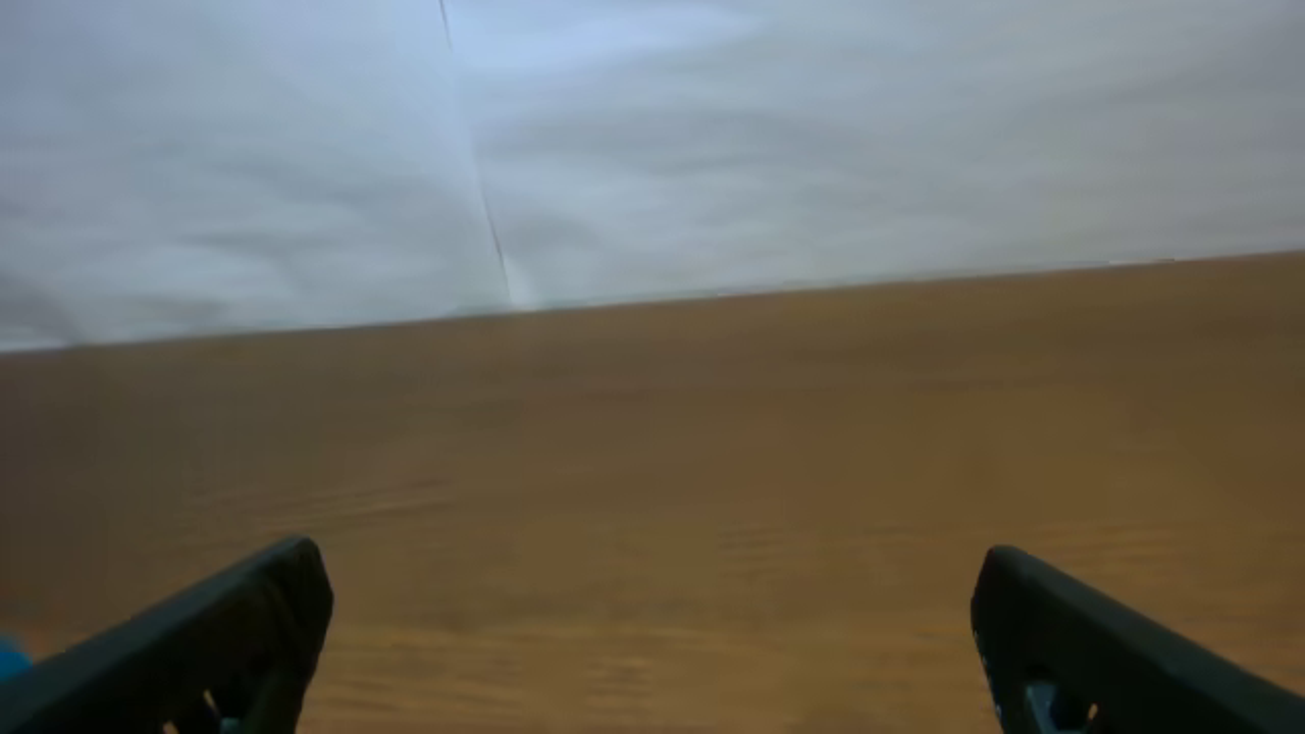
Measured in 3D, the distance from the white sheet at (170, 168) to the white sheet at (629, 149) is 45cm.
